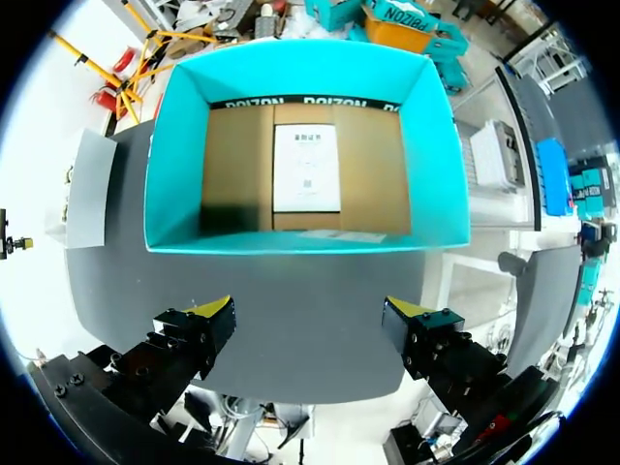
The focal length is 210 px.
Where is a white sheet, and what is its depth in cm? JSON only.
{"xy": [307, 168], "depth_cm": 34.8}
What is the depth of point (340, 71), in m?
0.254
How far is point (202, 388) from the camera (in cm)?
35.3
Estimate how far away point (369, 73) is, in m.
0.251
